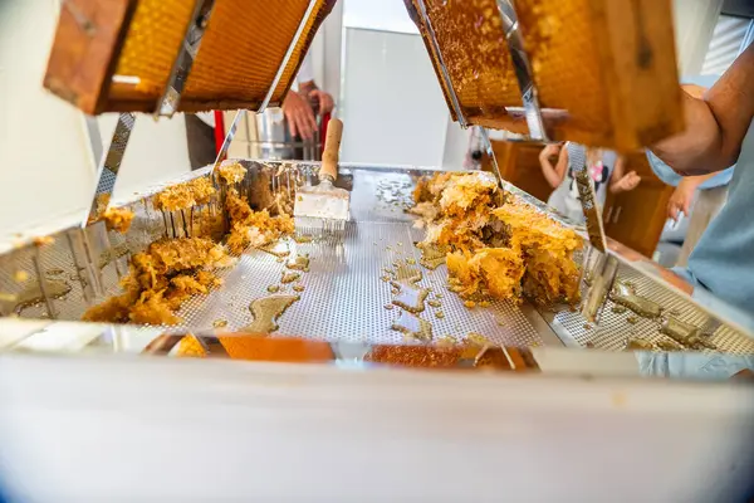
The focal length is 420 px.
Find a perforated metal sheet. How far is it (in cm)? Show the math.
Location: (357, 281)
Edge pixels: (186, 303), (525, 316)
Apparent span = √((525 − 186)² + (316 − 303)²) = 339 px
Physical span ≈ 36.0 cm
Depth = focal length × physical span ÷ apparent span = 420 × 36.0 ÷ 339 = 44.6 cm
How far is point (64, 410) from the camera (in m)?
0.220
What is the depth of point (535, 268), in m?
0.440
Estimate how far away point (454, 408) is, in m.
0.221
